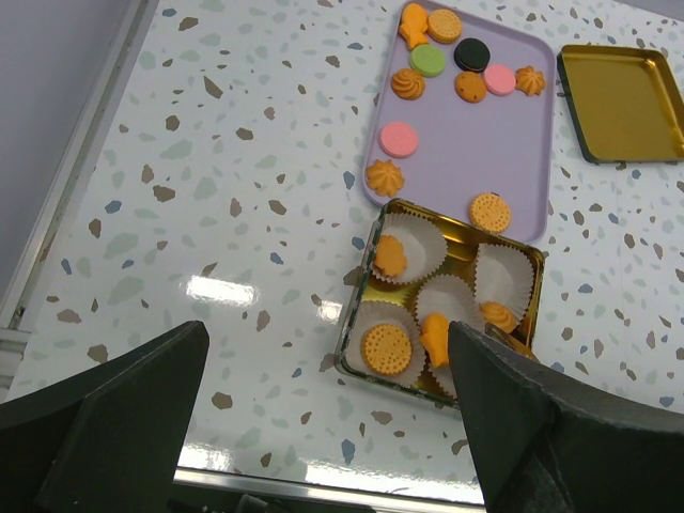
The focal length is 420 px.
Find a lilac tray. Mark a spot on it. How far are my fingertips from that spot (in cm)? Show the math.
Where the fingertips would meet: pixel (325, 328), depth ≈ 14.8 cm
Lilac tray: pixel (490, 144), depth ≈ 50.2 cm
Ahead = object depth - fingertip depth = 50.2 - 14.8 = 35.4 cm
Right of the fingertips ≈ 17.9 cm
Down from the fingertips ≈ -16.3 cm
Distance = √(ahead² + right² + down²) = √(35.4² + 17.9² + (-16.3)²) = 42.9 cm
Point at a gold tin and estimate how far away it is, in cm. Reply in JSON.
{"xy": [623, 98], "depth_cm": 57.0}
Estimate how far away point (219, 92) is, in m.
0.46
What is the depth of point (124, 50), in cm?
46.4
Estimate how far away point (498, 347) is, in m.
0.11
